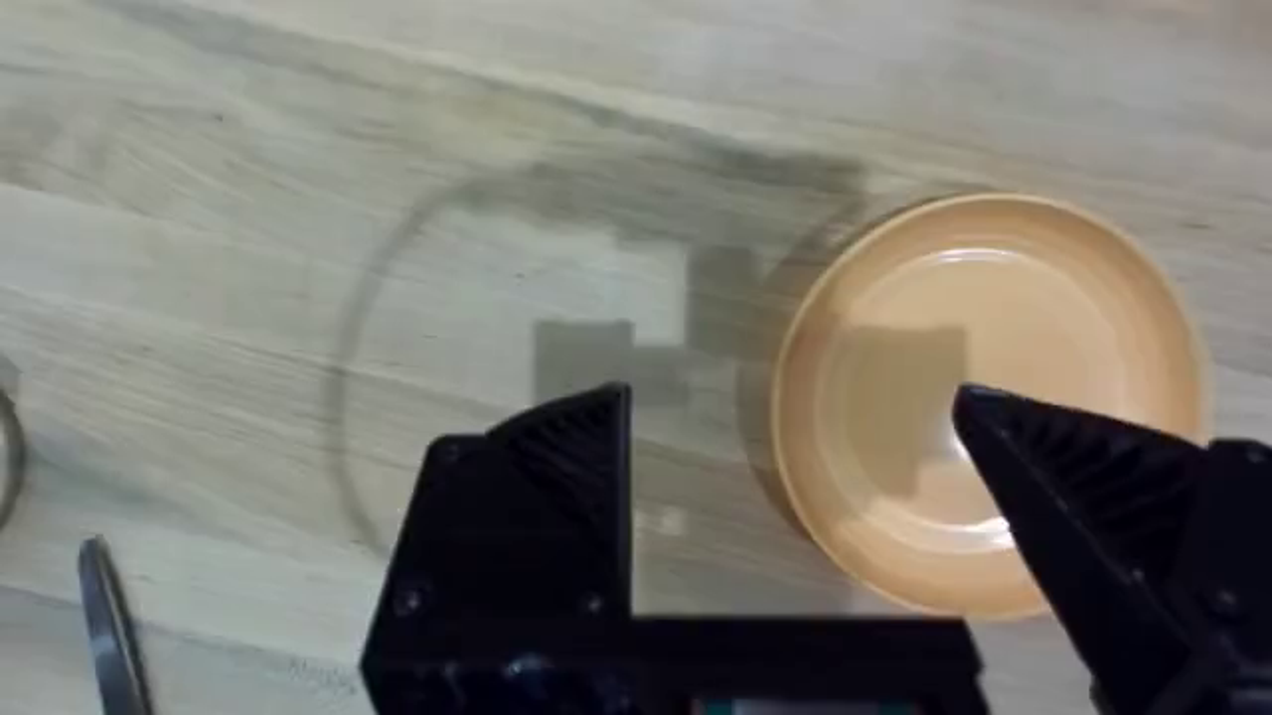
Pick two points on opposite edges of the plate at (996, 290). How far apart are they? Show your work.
Actual size ≈ 18.4 cm
Edges: (828, 555), (1123, 235)
Apparent size = √((1123 − 828)² + (555 − 235)²) = 435 px
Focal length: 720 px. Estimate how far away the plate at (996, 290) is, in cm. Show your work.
Distance from the camera = focal length × actual size / apparent size = 720 × 18.4 / 435 = 30.5 cm
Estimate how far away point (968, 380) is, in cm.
31.7
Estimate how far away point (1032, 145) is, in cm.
31.4
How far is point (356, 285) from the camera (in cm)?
32.5
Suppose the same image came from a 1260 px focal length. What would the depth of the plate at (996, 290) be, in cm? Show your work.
Distance from the camera = focal length × actual size / apparent size = 1260 × 18.4 / 435 = 53.3 cm
